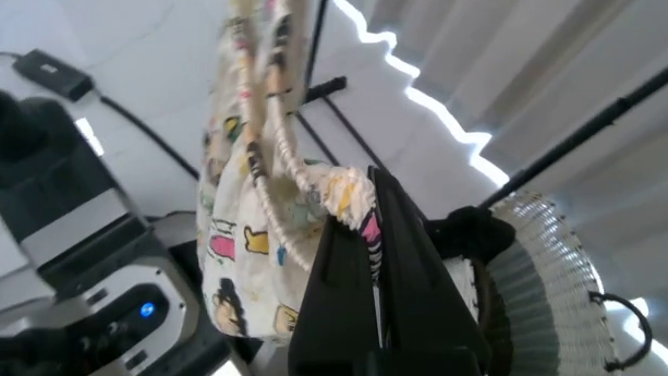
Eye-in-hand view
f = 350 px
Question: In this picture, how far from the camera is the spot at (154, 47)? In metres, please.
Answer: 1.328 metres.

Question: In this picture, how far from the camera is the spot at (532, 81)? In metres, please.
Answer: 1.153 metres.

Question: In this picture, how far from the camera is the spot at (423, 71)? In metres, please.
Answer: 1.476 metres.

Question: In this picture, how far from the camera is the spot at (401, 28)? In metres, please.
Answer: 1.514 metres.

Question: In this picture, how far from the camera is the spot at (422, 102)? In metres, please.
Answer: 1.493 metres.

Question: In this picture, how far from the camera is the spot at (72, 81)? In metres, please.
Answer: 1.124 metres.

